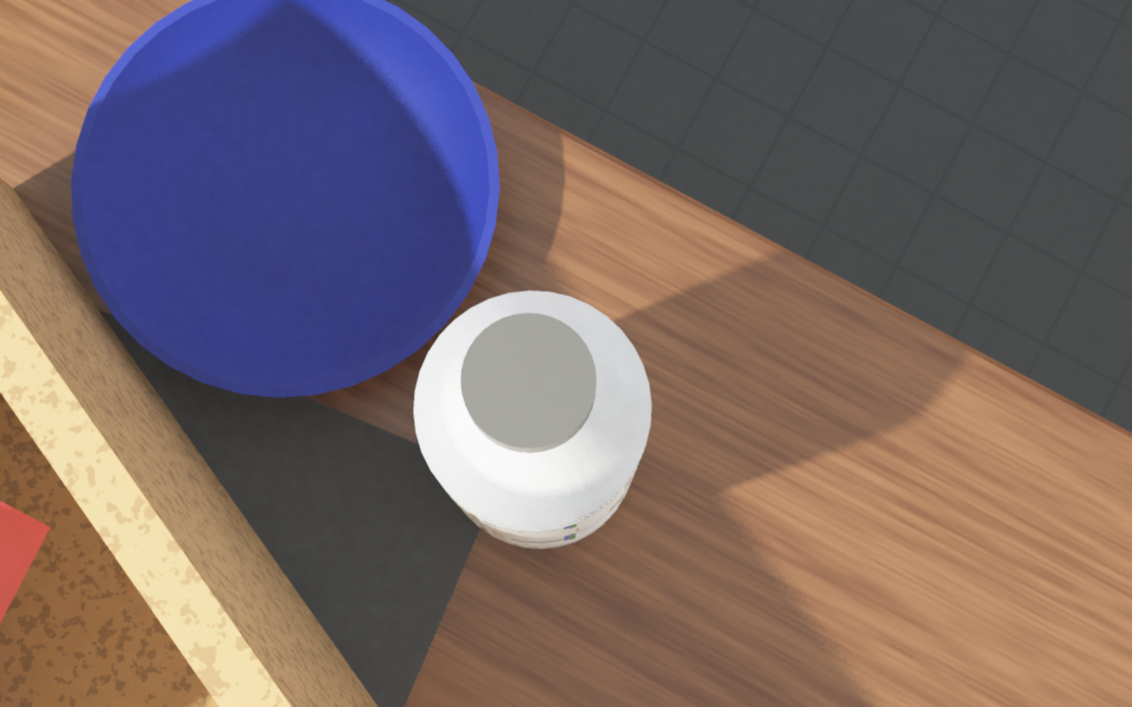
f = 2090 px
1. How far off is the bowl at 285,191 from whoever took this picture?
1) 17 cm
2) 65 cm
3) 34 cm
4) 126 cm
2) 65 cm
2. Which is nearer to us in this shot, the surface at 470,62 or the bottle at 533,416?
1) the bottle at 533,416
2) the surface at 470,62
1) the bottle at 533,416
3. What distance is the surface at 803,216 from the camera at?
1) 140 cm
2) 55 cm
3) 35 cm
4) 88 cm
1) 140 cm
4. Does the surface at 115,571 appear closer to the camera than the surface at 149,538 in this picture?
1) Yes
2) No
2) No
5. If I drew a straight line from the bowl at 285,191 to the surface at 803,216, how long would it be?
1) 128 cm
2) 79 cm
2) 79 cm
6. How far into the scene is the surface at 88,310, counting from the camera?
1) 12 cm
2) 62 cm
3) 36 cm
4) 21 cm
2) 62 cm
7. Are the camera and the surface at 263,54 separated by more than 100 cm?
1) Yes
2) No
2) No
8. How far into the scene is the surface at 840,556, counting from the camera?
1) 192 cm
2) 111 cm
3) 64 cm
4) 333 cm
3) 64 cm
